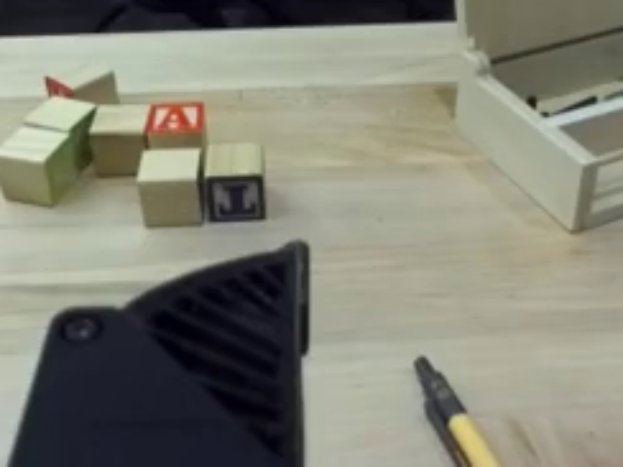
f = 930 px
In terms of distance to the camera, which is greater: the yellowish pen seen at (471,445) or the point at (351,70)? the point at (351,70)
